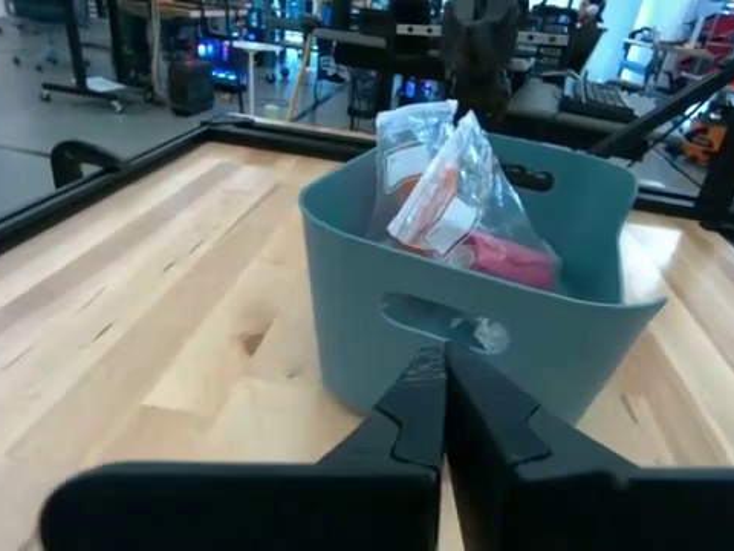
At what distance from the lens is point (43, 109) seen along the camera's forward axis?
13.085ft

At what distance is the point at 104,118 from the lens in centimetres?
392.9

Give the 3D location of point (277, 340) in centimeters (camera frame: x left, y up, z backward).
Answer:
(6.2, -4.6, -35.2)

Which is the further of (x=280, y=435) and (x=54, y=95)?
(x=54, y=95)

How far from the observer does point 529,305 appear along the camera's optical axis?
0.660ft

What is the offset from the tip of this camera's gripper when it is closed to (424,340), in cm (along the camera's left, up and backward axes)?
(-1.0, -1.1, -12.8)

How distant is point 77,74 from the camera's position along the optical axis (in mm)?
4210

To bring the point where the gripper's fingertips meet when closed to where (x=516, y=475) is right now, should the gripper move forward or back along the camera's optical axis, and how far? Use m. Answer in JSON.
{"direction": "back", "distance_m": 0.051}

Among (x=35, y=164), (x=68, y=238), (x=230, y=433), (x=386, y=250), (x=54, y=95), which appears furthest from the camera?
(x=54, y=95)

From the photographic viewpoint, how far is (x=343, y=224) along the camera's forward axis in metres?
0.32

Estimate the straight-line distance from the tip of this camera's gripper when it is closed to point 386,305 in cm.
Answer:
14.0

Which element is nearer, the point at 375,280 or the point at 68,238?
the point at 375,280

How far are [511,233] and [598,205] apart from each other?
9.5 cm

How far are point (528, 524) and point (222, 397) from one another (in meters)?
0.27

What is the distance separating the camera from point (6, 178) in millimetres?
2786

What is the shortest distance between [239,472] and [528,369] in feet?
0.68

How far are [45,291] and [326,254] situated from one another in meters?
0.26

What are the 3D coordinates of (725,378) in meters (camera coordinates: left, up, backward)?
(-0.275, -0.079, -0.359)

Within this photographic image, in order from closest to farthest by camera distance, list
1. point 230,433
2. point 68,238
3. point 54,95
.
1. point 230,433
2. point 68,238
3. point 54,95

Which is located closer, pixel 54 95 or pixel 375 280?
pixel 375 280

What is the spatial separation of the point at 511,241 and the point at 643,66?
522.2 centimetres

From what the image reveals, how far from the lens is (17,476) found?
0.24m

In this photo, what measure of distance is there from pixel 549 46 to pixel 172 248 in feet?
1.38

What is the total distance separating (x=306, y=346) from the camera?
348mm

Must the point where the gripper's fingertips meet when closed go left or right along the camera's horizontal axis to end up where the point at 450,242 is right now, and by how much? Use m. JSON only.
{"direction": "right", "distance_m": 0.039}

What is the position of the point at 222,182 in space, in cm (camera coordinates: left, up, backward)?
(16.9, 10.9, -59.9)

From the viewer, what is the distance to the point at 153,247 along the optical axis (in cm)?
44.9
